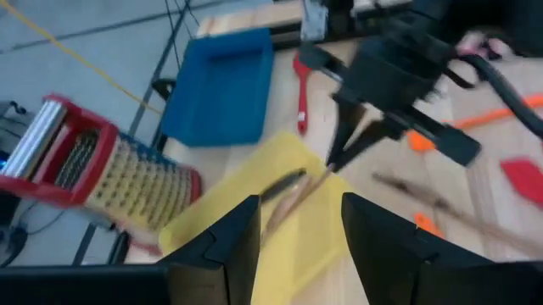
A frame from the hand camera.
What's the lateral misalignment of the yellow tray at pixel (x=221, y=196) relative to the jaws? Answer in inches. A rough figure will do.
left 4

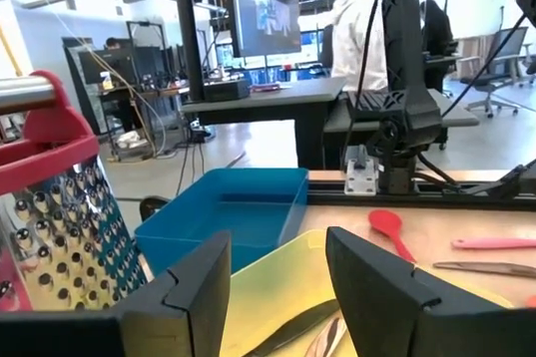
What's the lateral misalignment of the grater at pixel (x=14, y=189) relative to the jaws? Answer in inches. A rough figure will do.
left 6

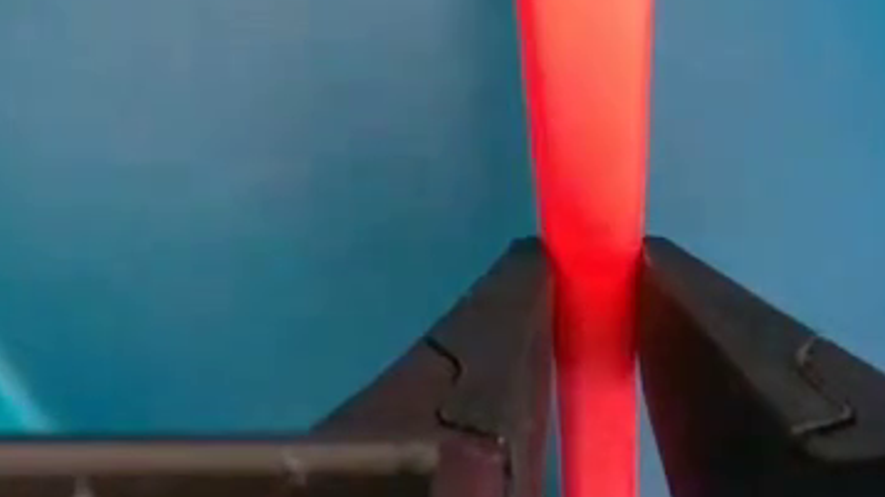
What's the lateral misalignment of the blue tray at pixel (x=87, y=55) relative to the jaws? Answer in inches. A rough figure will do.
left 3

